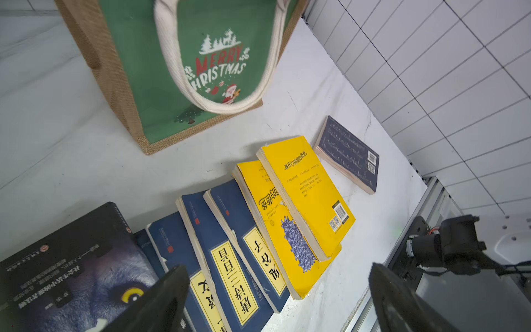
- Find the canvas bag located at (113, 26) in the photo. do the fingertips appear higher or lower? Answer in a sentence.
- In the photo, the fingertips appear lower than the canvas bag located at (113, 26).
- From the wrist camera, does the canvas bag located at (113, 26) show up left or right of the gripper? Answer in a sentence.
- The lateral correction needed for the canvas bag located at (113, 26) is to the left.
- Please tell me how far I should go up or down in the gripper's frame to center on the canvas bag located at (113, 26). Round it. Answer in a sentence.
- For the arm to point straight at the canvas bag located at (113, 26), its up/down shift in the end effector's frame is 4 in up.
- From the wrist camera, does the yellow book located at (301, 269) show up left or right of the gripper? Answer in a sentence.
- The lateral correction needed for the yellow book located at (301, 269) is to the right.
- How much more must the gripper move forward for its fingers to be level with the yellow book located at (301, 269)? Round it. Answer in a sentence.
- The forward distance from the fingertips along the tool axis to the yellow book located at (301, 269) is 5 in.
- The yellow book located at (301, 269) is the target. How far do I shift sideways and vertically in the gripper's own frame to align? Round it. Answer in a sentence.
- To center the yellow book located at (301, 269) on the tool axis, the gripper moves 2 in to the right and 7 in down.
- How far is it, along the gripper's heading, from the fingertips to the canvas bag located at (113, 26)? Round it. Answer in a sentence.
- Along where the gripper points, the separation between its tips and the canvas bag located at (113, 26) is 4 in.
